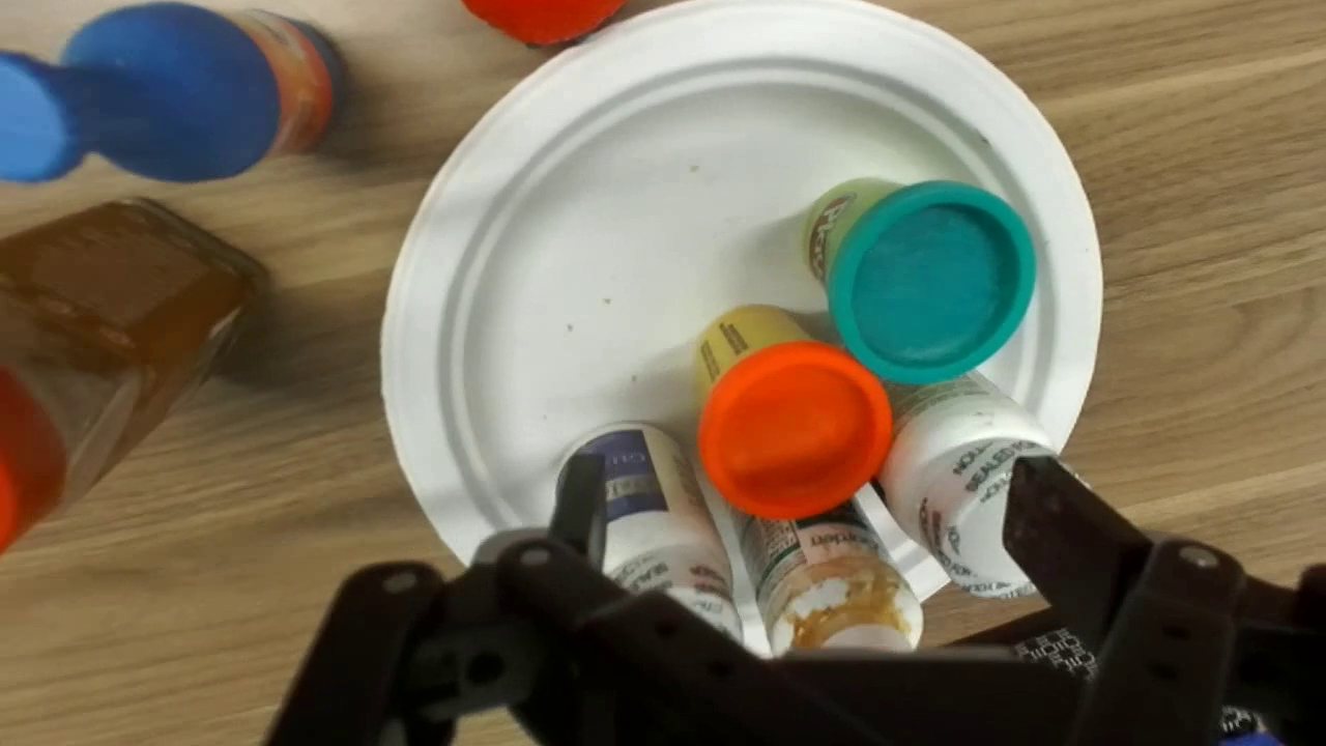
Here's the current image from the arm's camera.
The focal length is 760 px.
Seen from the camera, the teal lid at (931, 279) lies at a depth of 19 centimeters.
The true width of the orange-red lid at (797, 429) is 5 centimeters.
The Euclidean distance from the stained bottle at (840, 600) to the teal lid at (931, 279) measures 8 centimeters.
